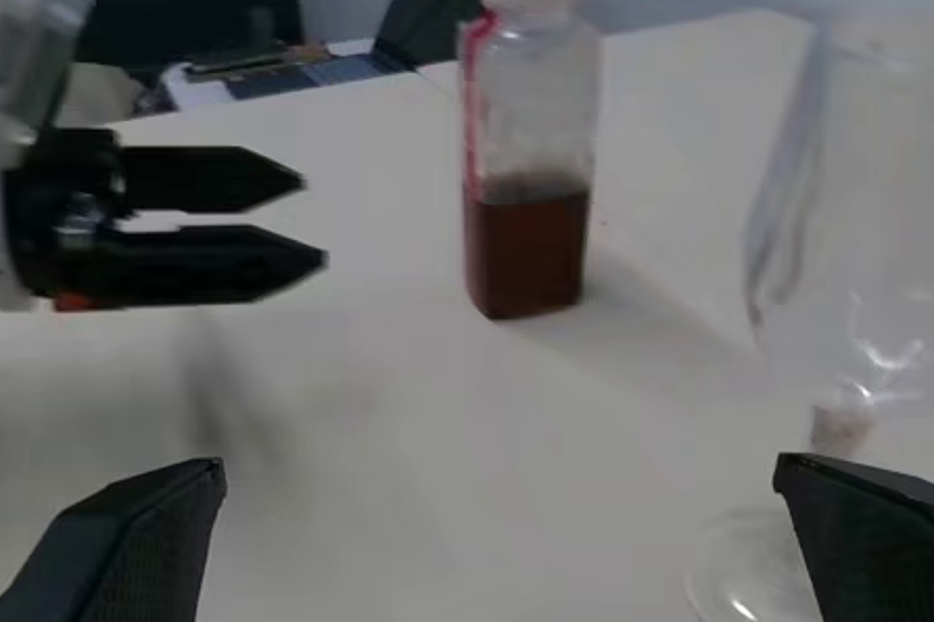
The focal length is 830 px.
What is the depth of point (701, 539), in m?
0.284
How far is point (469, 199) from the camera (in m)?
0.370
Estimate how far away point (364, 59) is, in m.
1.159
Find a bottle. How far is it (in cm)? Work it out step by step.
Location: (529, 59)
Edge pixels: (464, 133), (592, 133)
Span in the image = 592 - 464 = 128 px
Actual span ~ 5.6 cm
Distance from the camera = focal length * actual span / span in the image = 830 * 5.6 / 128 = 36.3 cm
